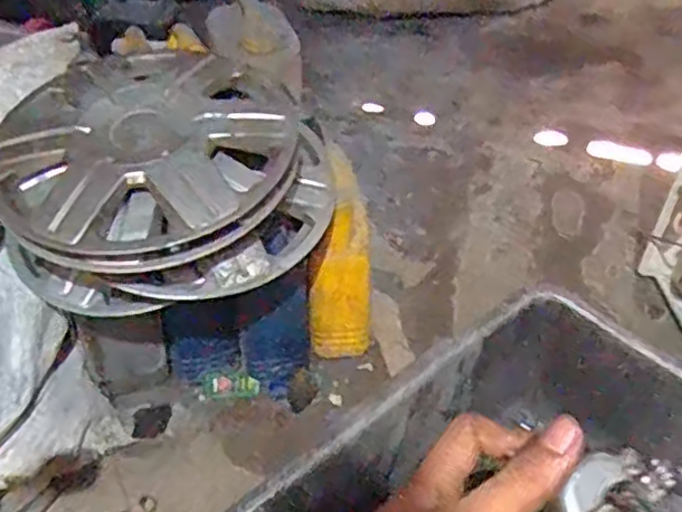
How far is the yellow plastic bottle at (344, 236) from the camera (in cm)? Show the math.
Endpoints: (335, 143), (333, 358)
Real span ≈ 30.6 cm
Span in pixels = √((335 - 333)² + (358 - 143)²) = 215 px
Focal length ≈ 690 px
Distance = focal length · real span / span in pixels = 690 · 30.6 / 215 = 98.2 cm
